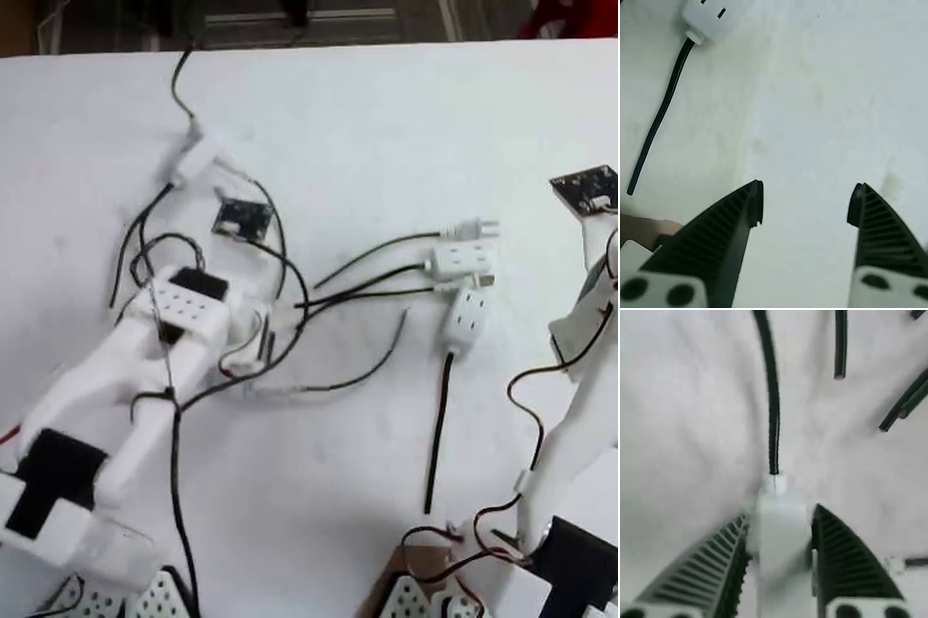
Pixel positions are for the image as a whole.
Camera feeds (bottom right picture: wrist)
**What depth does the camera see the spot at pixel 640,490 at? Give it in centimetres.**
12.0 cm

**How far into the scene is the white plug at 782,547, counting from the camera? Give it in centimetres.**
10.6 cm

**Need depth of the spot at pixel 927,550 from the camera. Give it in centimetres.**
13.7 cm

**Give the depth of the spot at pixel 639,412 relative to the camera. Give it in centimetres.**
10.9 cm

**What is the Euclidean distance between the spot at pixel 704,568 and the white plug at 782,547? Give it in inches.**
1.1 in

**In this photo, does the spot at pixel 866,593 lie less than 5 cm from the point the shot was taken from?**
nope

